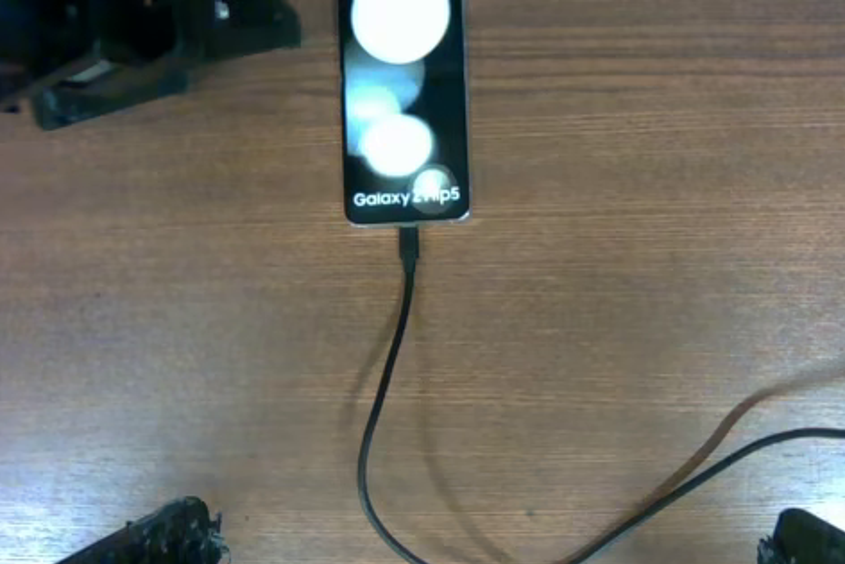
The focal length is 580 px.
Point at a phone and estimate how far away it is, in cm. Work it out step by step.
Position in the image: (400, 34)
Opposite edges: (343, 113), (466, 110)
Span in pixels = √((466 − 343)² + (113 − 110)²) = 123 px
Real span ≈ 7.1 cm
Distance from the camera = focal length × real span / span in pixels = 580 × 7.1 / 123 = 33.5 cm
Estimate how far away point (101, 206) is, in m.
0.346
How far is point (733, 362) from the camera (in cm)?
31.2
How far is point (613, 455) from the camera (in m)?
0.316
